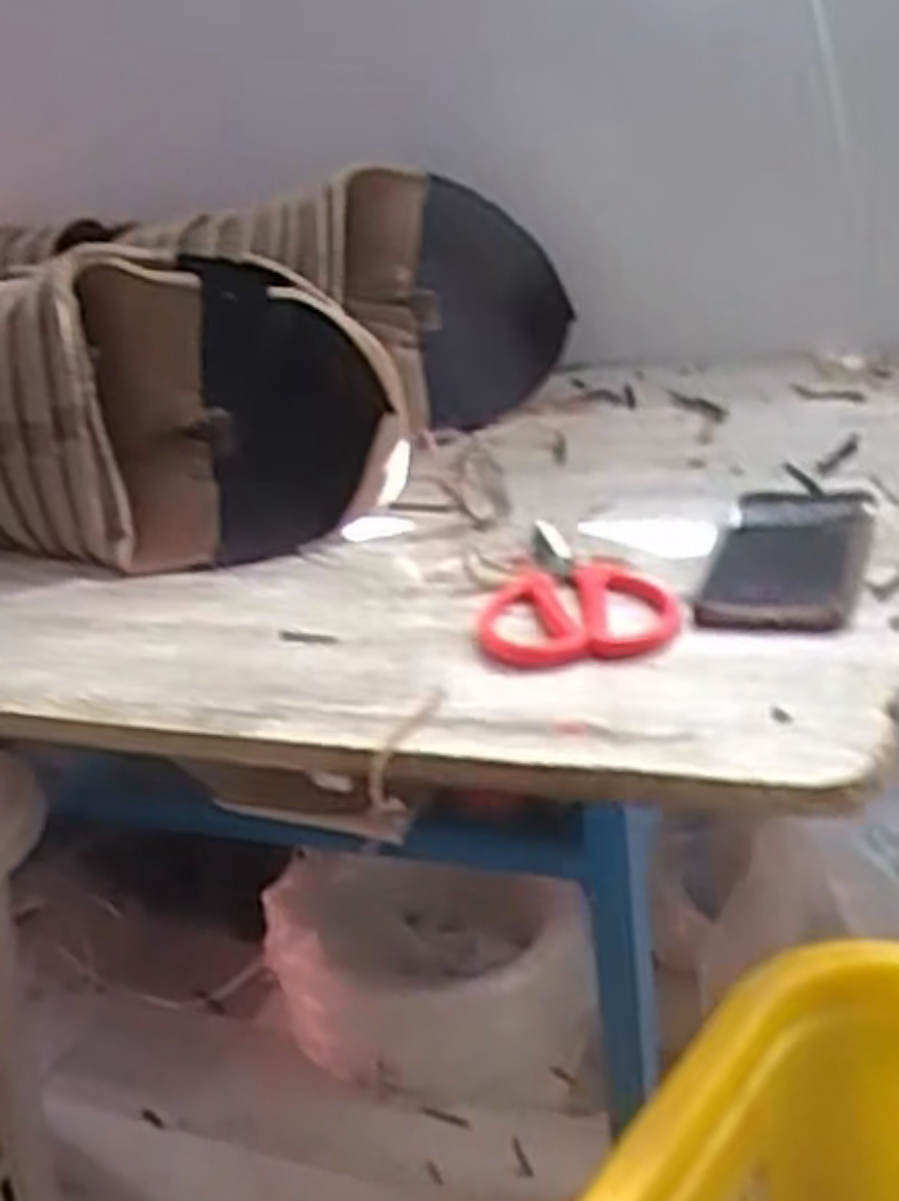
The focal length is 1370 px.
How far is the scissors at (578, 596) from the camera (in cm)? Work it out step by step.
Edge pixels: (511, 574), (657, 653)
Real size parallel to the image plane ≈ 8.7 cm
Size in the image = √((657 − 511)² + (653 − 574)²) = 166 px
Depth = focal length × real size / size in the image = 1370 × 8.7 / 166 = 71.8 cm
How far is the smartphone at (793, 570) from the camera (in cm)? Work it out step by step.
Edge pixels: (708, 563), (868, 563)
Real size parallel to the image plane ≈ 8.3 cm
Size in the image = 868 − 708 = 160 px
Depth = focal length × real size / size in the image = 1370 × 8.3 / 160 = 71.1 cm
